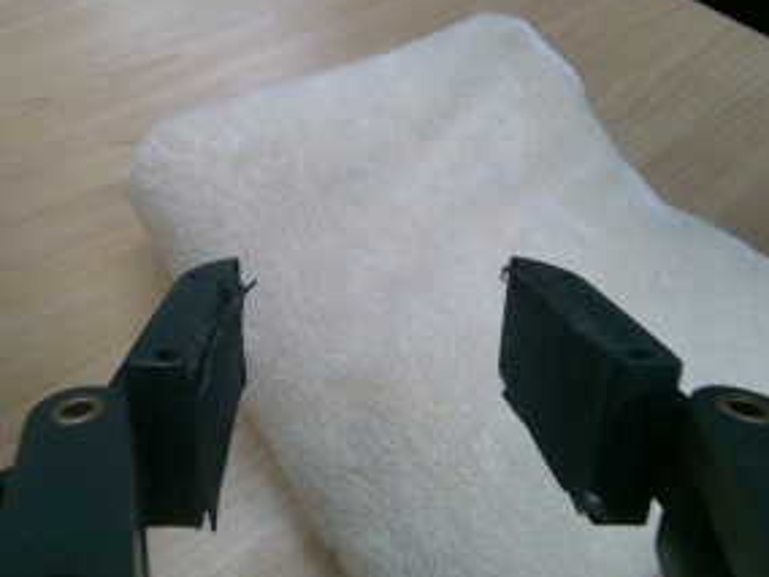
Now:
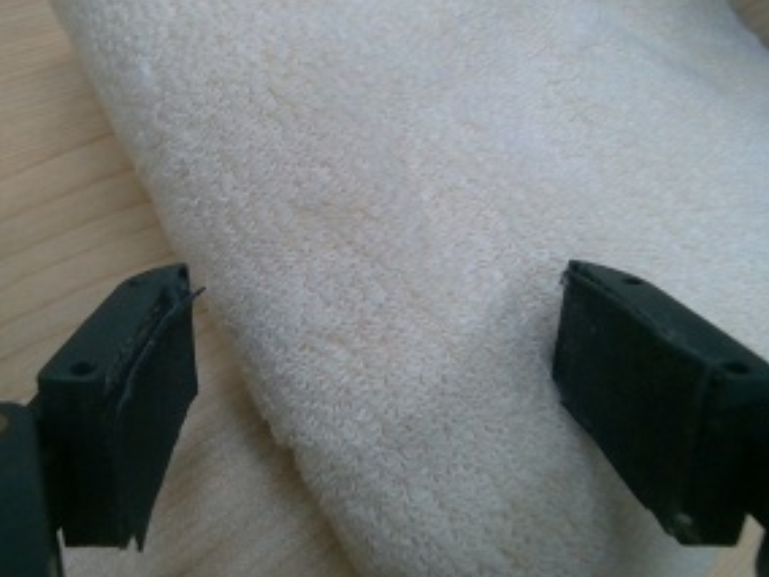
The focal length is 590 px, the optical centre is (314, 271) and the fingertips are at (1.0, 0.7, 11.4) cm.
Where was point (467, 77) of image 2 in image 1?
[438, 271]
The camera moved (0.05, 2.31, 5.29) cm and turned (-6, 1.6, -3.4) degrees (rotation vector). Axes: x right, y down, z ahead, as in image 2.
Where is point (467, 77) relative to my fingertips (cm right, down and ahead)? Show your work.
Same point in image 1: (438, 271)
Lens distortion: small
Corrected for the turn = (438, 271) rotated by (6, -1.6, 3.4) degrees = (423, 216)
Disparity in y = 216 - 77 = 139 px
Pixels from centre = 216 - 271 = -55 px
Depth = (focal length * move down - pixels from centre * move ahead) / disparity = (590 * 2.31 - (-55) * 5.29) / 139 = (1362.9 - (-290.95)) / 139 = 1653.85 / 139 = 11.9 cm
Right of the camera = (x - centre x) * depth / focal length = (467 - 314) * 11.9 / 590 = 3.1 cm
Down from the camera = (y - centre y) * depth / focal length = (77 - 271) * 11.9 / 590 = -3.9 cm
From the fingertips = (right, down, depth) - fingertips = (3.1, -3.9, 11.9) - (1.0, 0.7, 11.4) = (2.1, -4.6, 0.5) cm
If I closed now, would that point be between the fingertips? no
